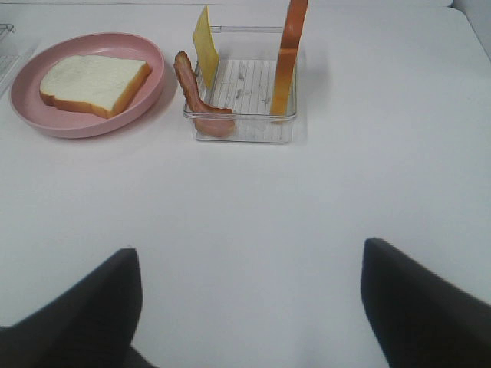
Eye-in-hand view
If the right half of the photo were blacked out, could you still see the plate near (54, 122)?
yes

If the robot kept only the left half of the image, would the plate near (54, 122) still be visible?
yes

